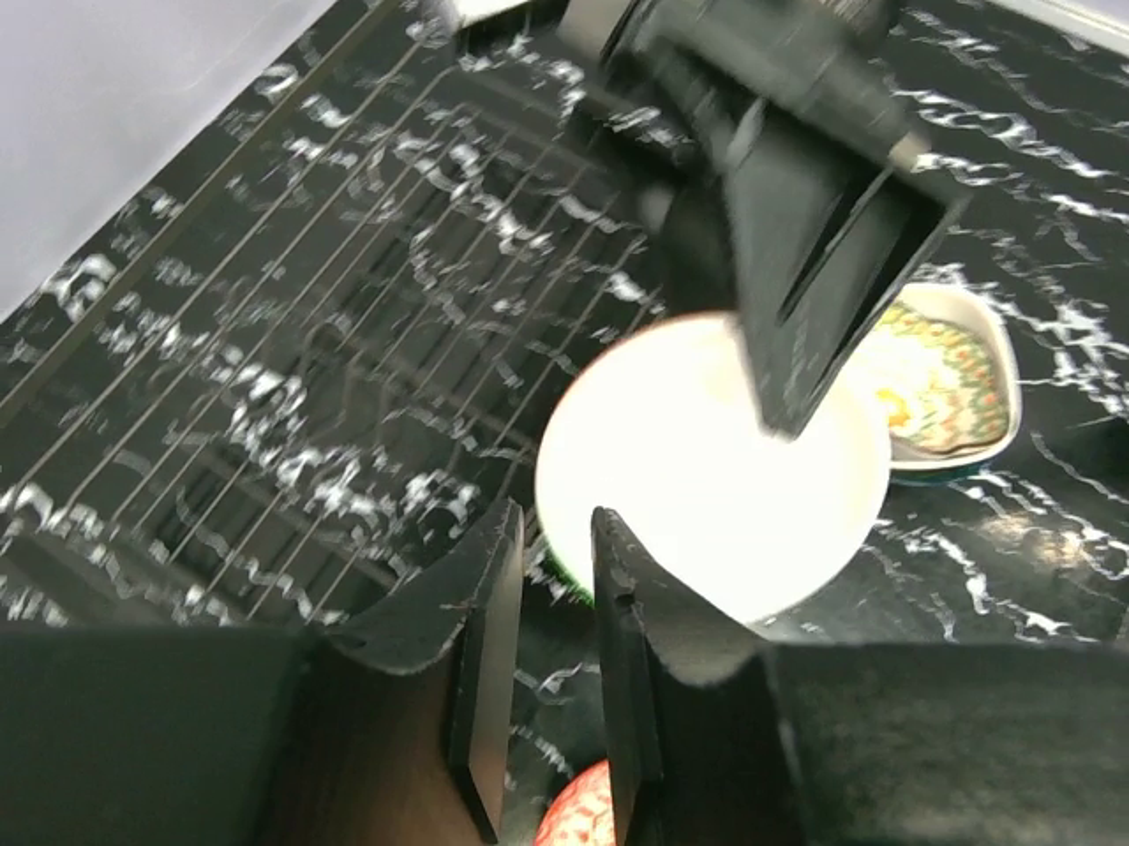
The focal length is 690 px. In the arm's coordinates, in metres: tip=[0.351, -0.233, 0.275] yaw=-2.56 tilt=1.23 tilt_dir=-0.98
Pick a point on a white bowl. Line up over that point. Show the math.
White bowl: pixel (754, 515)
Spot straight below the gripper: (575, 626)
Gap right in the picture ≈ 0.062 m
Gap up in the picture ≈ 0.020 m
Picture right, in the arm's axes = (cos(yaw), sin(yaw)) = (cos(-2.56), sin(-2.56)) = (-0.836, -0.549)
Picture up, in the arm's axes = (-sin(yaw), cos(yaw)) = (0.549, -0.836)
Move = gap right × picture right + gap up × picture up = 0.062 × (-0.836, -0.549) + 0.020 × (0.549, -0.836) = (-0.041, -0.051) m
New position = tip + move = (0.351, -0.233) + (-0.041, -0.051) = (0.310, -0.284) m
Length of the move = √((-0.041)² + (-0.051)²) = 0.065 m
Lined up before moving (within 0.02 m)? 0.065 ≥ 0.02, so no
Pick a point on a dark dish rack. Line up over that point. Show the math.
Dark dish rack: pixel (401, 259)
Spot straight below the gripper: (575, 626)
Gap right in the picture ≈ -0.123 m
Gap up in the picture ≈ 0.245 m
Picture right, in the arm's axes = (cos(yaw), sin(yaw)) = (cos(-2.56), sin(-2.56)) = (-0.836, -0.549)
Picture up, in the arm's axes = (-sin(yaw), cos(yaw)) = (0.549, -0.836)
Move = gap right × picture right + gap up × picture up = -0.123 × (-0.836, -0.549) + 0.245 × (0.549, -0.836) = (0.237, -0.137) m
New position = tip + move = (0.351, -0.233) + (0.237, -0.137) = (0.588, -0.370) m
Length of the move = √(0.237² + (-0.137)²) = 0.274 m
Lined up before moving (within 0.02 m)? 0.274 ≥ 0.02, so no
